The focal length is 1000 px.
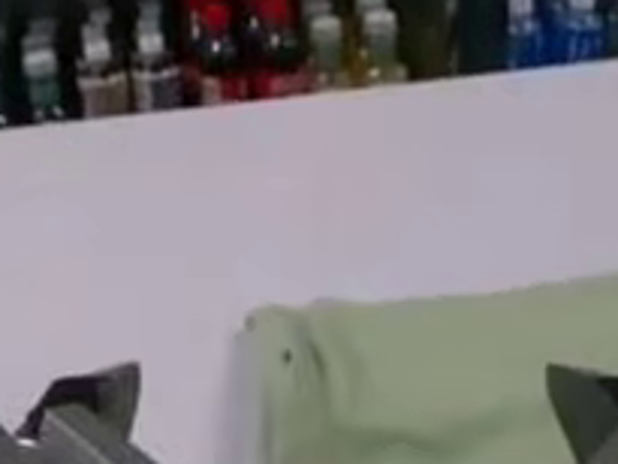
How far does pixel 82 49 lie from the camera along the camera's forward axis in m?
1.317

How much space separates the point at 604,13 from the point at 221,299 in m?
1.099

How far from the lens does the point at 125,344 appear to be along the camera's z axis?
35.3 cm

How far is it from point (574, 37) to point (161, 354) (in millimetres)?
1074

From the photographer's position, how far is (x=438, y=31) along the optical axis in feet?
3.994

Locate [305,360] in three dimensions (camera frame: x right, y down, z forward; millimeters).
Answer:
(-1, 42, 340)

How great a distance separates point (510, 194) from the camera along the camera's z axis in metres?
0.425

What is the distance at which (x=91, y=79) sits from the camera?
4.097 feet

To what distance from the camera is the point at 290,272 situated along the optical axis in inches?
15.16

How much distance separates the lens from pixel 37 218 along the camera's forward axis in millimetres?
430

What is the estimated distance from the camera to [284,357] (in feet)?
1.123

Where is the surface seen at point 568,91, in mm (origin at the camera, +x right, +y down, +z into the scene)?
(132, -72, 504)

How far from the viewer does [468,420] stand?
1.030 ft

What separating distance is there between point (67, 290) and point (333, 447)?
0.133 metres

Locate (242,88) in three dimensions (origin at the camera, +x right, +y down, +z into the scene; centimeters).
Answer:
(-8.6, -18.6, 127.7)

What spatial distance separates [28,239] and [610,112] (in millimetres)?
278

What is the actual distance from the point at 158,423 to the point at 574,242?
176 millimetres

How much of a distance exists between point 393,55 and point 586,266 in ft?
3.107
